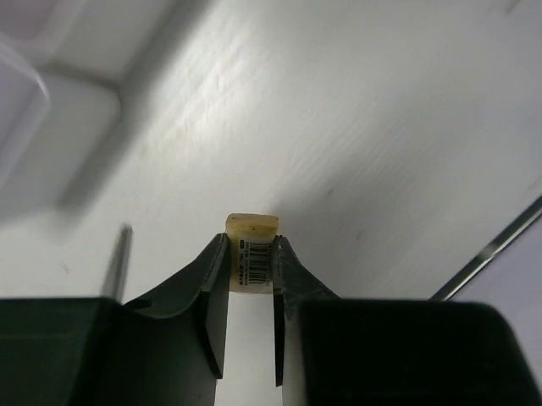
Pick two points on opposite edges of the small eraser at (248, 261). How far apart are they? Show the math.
Physical size ≈ 3.4 cm
Opposite edges: (246, 291), (252, 214)
Size in pixels = √((252 - 246)² + (291 - 214)²) = 77 px
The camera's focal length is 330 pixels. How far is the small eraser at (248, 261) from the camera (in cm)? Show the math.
Distance = focal length · physical size / size in pixels = 330 · 3.4 / 77 = 14.6 cm
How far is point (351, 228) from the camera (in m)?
0.223
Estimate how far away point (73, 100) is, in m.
0.160
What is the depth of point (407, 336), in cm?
3.2
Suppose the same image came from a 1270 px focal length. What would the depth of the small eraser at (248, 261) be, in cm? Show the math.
Distance = focal length · physical size / size in pixels = 1270 · 3.4 / 77 = 56.1 cm
